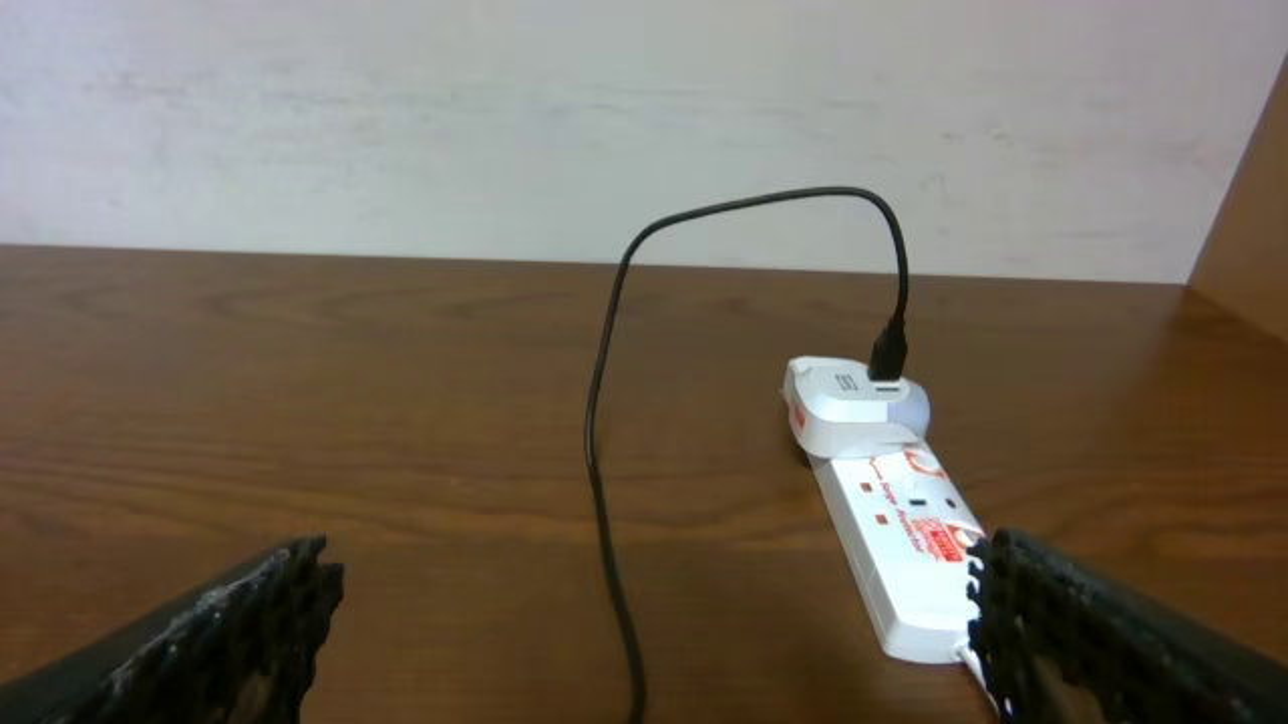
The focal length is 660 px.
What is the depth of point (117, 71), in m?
0.533
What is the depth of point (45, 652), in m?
0.266
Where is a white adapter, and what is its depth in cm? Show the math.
Position in the image: (906, 523)
Endpoints: (836, 359), (961, 658)
Apparent size = √((961 - 836)² + (658 - 359)²) = 324 px
Actual size ≈ 15.9 cm
Depth = focal length · actual size / apparent size = 660 · 15.9 / 324 = 32.4 cm
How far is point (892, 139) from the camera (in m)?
0.572
